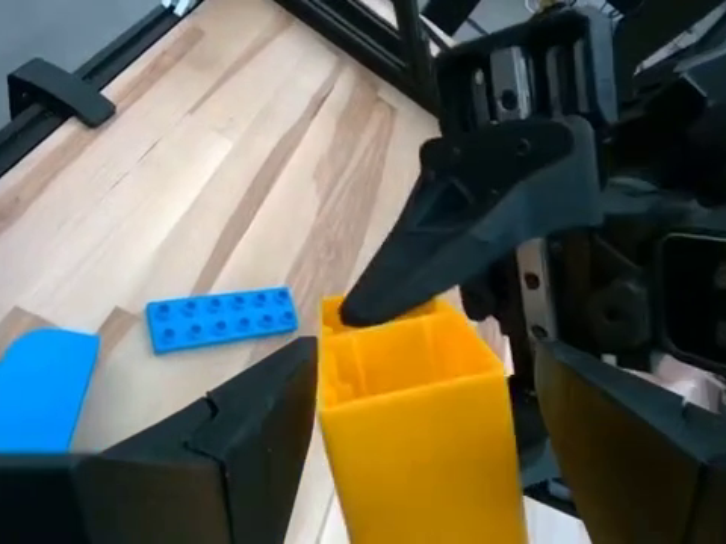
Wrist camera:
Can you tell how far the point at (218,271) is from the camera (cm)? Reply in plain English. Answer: The camera sees the point at (218,271) at a depth of 35.3 centimeters.
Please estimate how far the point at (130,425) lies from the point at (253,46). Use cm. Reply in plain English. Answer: The 3D distance between the point at (130,425) and the point at (253,46) comes to 36.2 centimeters.
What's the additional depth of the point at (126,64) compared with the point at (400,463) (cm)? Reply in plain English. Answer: From the viewpoint, the point at (126,64) is farther than the point at (400,463) by approximately 31.2 centimeters.
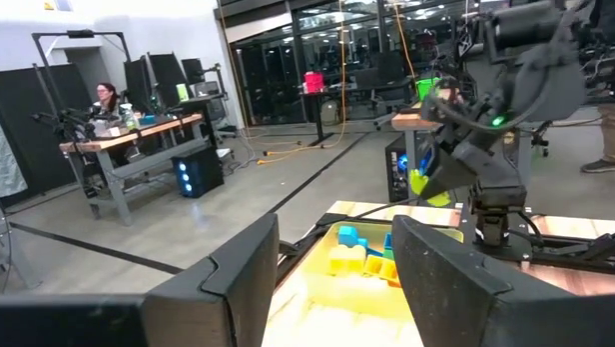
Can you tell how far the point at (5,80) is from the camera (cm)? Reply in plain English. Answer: The camera sees the point at (5,80) at a depth of 386.8 centimeters.
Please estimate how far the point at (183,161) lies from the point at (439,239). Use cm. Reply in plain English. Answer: The 3D distance between the point at (183,161) and the point at (439,239) comes to 384.7 centimeters.
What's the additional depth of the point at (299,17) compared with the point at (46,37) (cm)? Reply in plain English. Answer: From the viewpoint, the point at (299,17) is farther than the point at (46,37) by approximately 117.5 centimeters.
